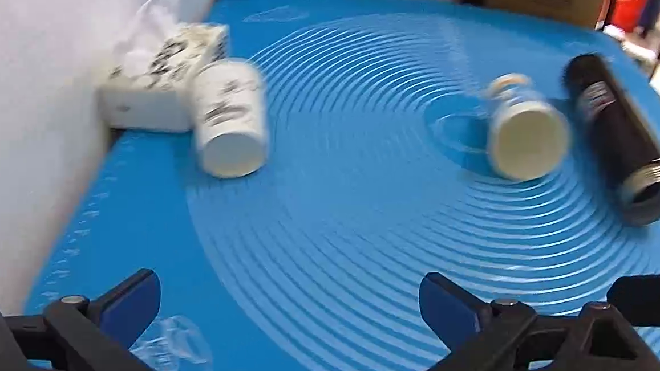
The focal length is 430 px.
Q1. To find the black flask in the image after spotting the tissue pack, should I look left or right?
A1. right

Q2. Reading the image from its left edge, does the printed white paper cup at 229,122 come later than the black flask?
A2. no

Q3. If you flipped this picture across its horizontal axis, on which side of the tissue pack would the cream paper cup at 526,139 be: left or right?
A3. right

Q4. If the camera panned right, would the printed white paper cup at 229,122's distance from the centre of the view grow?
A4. yes

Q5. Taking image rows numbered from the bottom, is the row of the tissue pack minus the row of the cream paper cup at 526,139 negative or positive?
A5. positive

